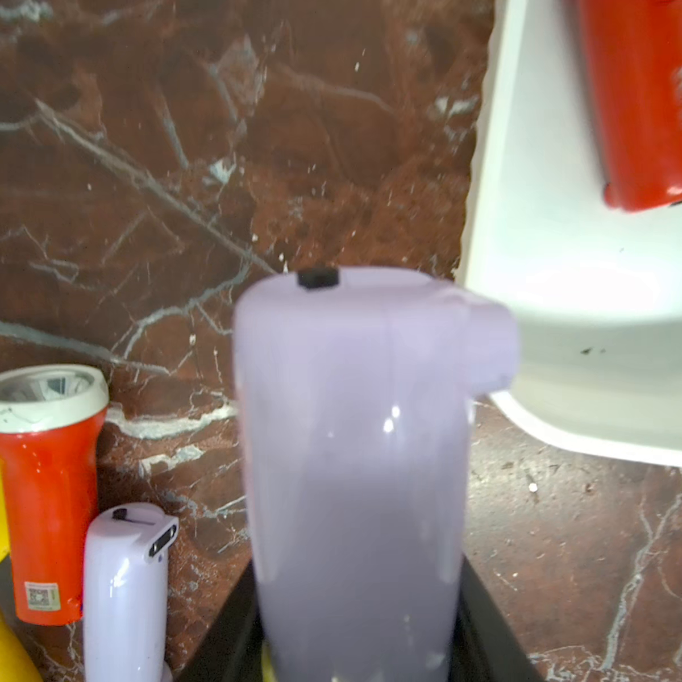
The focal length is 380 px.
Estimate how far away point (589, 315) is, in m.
0.19
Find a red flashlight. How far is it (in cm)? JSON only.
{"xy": [38, 408], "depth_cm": 15.7}
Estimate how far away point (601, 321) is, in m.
0.19
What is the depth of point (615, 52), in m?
0.14
